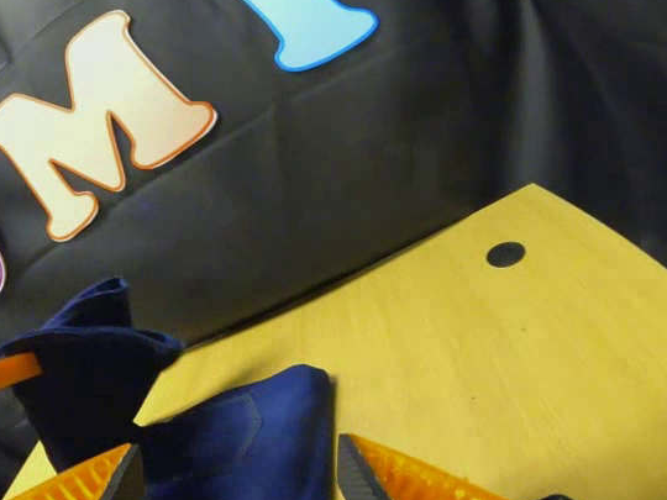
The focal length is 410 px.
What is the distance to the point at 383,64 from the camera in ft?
1.854

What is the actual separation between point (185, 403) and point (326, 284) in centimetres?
33.3

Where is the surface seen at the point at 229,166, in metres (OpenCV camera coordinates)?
(-0.155, -0.148, 0.587)

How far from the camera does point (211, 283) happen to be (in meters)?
0.652

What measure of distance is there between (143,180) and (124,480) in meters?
0.568

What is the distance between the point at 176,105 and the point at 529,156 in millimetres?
624

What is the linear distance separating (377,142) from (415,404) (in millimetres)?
431

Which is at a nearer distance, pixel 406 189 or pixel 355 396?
pixel 355 396

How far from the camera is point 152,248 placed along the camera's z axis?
2.000 feet

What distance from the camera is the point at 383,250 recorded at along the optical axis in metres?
0.685

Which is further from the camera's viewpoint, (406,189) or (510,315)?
(406,189)

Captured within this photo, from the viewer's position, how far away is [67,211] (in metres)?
0.566

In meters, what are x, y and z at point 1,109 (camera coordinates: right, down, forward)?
(-0.557, -0.308, 0.484)

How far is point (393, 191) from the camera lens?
0.647 meters

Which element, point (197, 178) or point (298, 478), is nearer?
point (298, 478)

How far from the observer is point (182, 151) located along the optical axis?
0.568m

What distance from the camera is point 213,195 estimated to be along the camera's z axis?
599 mm

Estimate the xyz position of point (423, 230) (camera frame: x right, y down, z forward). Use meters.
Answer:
(0.157, -0.040, 0.684)

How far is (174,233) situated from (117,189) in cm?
12.8

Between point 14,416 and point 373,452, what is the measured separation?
3.534ft

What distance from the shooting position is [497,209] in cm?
66.6
